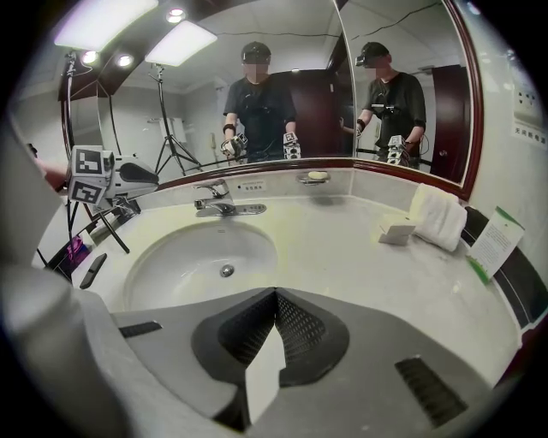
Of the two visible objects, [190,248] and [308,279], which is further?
[190,248]

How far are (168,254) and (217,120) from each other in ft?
6.382

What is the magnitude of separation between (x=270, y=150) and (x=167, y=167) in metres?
1.359

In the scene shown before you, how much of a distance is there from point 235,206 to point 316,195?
29.5 cm

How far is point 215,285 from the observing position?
1.241ft

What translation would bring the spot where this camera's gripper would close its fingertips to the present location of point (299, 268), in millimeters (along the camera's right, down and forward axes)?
(50, 30, 113)

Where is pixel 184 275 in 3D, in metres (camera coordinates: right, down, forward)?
(-0.320, 0.188, 0.382)

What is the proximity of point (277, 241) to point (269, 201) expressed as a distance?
0.710 feet

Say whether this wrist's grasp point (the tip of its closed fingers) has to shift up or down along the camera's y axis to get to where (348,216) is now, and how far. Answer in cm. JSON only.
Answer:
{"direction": "up", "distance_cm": 6.6}

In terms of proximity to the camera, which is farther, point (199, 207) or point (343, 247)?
point (199, 207)

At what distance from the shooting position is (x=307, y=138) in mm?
1256

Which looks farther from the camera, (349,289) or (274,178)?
(274,178)

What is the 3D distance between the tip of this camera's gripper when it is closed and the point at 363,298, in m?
0.157

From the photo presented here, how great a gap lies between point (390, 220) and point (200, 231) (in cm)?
52.8

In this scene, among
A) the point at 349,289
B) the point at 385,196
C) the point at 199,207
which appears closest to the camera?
the point at 349,289

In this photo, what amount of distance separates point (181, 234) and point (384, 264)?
0.560 metres

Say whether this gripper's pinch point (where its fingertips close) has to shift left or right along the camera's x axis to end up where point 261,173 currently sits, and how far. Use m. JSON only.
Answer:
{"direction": "left", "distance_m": 0.041}

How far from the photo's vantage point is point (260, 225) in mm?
348

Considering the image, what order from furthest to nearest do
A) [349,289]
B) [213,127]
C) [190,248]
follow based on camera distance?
[213,127]
[190,248]
[349,289]

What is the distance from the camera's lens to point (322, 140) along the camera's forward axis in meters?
1.260

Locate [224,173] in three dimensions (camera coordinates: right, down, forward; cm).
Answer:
(-19.0, -18.3, 45.2)

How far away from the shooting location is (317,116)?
3.707ft

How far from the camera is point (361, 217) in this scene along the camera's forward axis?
0.315m

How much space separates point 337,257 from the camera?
224mm

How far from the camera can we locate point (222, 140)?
1618mm

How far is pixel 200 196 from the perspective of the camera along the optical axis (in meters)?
0.522

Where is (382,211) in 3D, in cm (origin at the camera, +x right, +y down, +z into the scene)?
(31.9, -3.0, 32.1)
